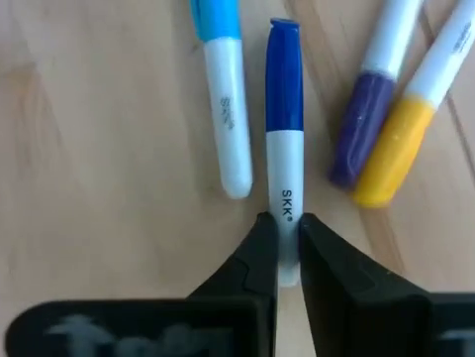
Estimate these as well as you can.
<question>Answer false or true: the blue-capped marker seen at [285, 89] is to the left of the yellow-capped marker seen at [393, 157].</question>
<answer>true</answer>
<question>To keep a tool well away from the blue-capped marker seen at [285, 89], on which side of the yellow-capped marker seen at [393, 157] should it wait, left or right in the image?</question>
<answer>right</answer>
